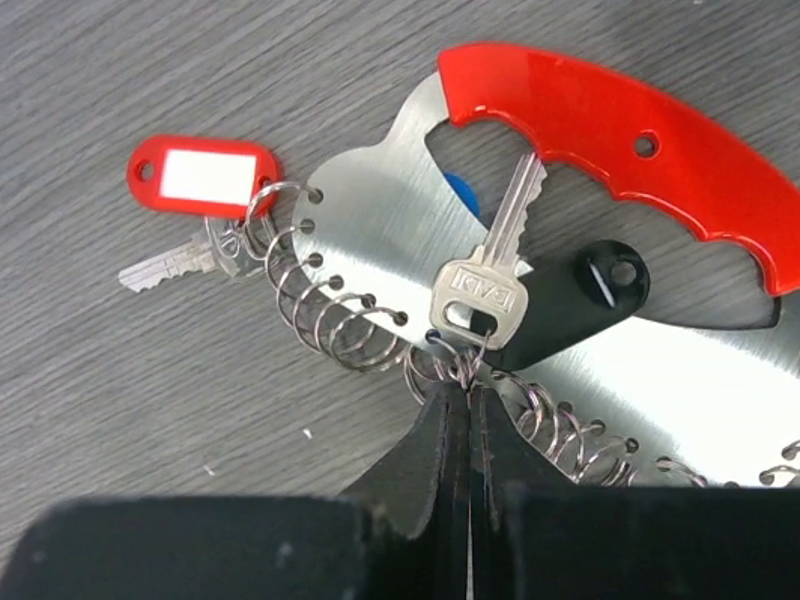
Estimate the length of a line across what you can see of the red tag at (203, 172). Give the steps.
Physical size ≈ 2.1 cm
Opposite edges: (199, 214), (207, 139)
Size in pixels = √((207 − 199)² + (214 − 139)²) = 75 px
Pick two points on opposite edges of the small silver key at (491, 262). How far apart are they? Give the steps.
Physical size ≈ 5.1 cm
Opposite edges: (466, 339), (527, 155)
Size in pixels = √((527 − 466)² + (339 − 155)²) = 194 px
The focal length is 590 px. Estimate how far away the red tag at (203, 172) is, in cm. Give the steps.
Distance = focal length × physical size ÷ size in pixels = 590 × 2.1 ÷ 75 = 16.5 cm
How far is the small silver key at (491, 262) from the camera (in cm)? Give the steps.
Distance = focal length × physical size ÷ size in pixels = 590 × 5.1 ÷ 194 = 15.5 cm
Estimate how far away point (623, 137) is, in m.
0.15
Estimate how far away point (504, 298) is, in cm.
15.3
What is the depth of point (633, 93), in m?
0.15
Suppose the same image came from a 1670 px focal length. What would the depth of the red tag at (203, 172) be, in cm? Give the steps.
Distance = focal length × physical size ÷ size in pixels = 1670 × 2.1 ÷ 75 = 46.8 cm
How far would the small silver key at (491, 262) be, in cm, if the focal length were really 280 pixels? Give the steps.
Distance = focal length × physical size ÷ size in pixels = 280 × 5.1 ÷ 194 = 7.4 cm
